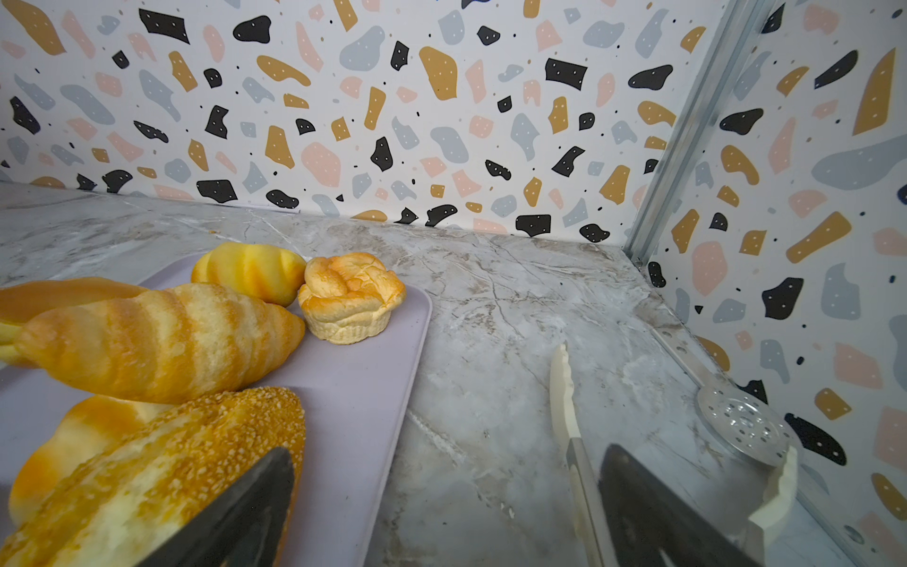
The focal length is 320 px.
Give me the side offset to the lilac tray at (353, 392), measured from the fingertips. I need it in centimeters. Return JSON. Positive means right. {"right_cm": -6.6}
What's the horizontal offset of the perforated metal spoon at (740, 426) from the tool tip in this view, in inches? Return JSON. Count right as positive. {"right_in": 8.9}
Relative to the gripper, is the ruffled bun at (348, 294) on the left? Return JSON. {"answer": true}
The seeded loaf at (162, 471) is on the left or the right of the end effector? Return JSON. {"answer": "left"}
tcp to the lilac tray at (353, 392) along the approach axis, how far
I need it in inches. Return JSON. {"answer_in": 4.5}
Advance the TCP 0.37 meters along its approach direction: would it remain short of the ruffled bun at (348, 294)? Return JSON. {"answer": false}
